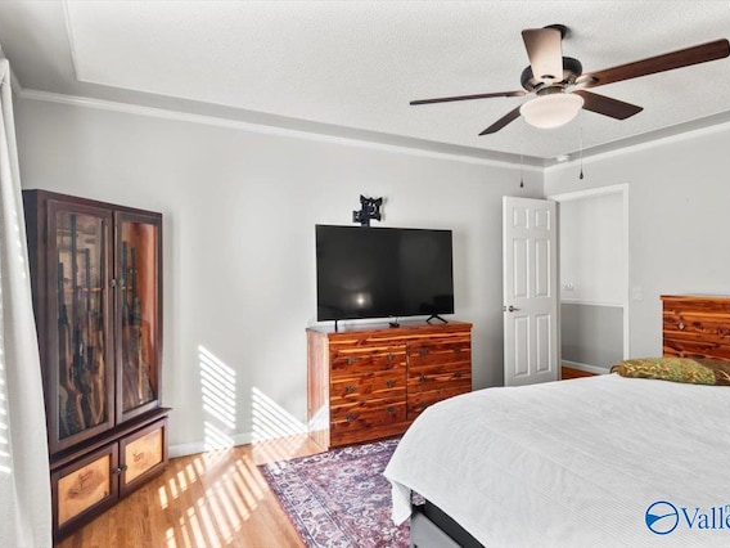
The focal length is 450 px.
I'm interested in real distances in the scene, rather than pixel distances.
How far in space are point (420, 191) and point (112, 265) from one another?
273 cm

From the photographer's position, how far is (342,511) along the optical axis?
2.47 metres

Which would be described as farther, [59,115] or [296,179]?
[296,179]

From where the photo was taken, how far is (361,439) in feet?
11.3

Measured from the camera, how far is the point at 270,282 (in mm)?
3598

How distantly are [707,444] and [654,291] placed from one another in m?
2.85

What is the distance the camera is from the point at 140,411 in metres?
2.88

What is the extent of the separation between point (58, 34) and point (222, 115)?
122cm

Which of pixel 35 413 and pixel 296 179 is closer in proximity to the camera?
pixel 35 413

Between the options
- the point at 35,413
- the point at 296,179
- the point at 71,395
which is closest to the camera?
the point at 35,413

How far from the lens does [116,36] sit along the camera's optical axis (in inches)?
85.3

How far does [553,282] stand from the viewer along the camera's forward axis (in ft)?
15.7

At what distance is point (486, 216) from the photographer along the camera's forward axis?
4719mm

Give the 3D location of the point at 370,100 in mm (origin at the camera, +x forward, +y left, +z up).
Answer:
(2945, -39, 1142)

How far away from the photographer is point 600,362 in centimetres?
563

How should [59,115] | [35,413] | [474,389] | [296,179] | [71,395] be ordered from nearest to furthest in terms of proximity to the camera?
1. [35,413]
2. [71,395]
3. [59,115]
4. [296,179]
5. [474,389]

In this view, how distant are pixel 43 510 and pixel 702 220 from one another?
190 inches

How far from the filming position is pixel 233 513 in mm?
2486

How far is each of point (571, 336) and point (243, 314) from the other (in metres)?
4.54

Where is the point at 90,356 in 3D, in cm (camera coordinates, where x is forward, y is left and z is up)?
(255, 157, -47)

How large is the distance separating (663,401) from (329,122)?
277 cm

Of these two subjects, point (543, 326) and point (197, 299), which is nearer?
point (197, 299)

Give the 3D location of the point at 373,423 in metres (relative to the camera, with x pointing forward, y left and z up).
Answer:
(3.49, -0.07, -1.17)
